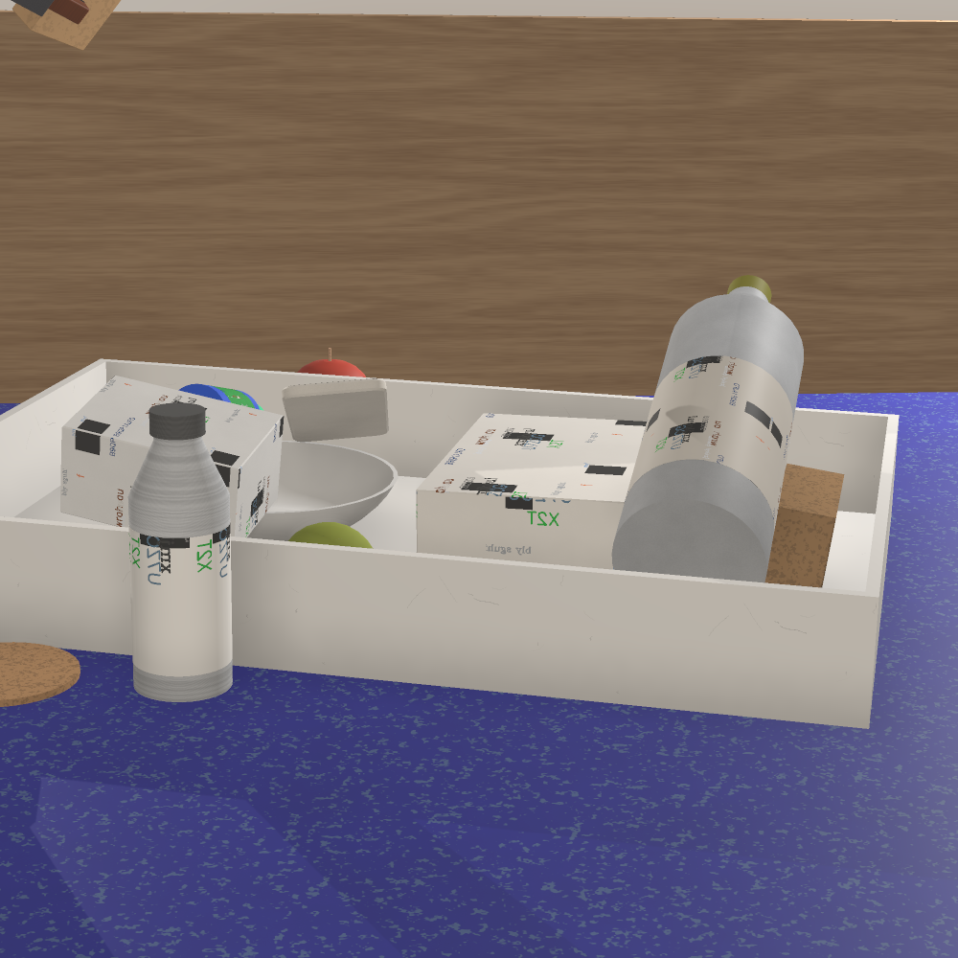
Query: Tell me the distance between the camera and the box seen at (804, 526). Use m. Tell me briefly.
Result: Depth: 1.3 m.
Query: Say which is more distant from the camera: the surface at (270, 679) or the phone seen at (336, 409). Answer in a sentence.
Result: The phone seen at (336, 409) is further away.
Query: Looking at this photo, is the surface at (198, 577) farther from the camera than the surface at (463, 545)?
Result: Nope.
